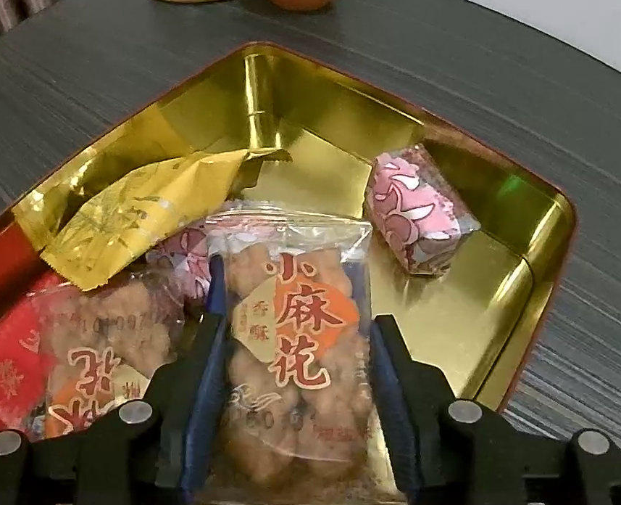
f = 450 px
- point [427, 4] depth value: 0.337 metres.
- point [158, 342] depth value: 0.117 metres.
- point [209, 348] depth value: 0.098 metres.
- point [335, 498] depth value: 0.094 metres.
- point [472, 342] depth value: 0.174 metres.
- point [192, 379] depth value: 0.088 metres.
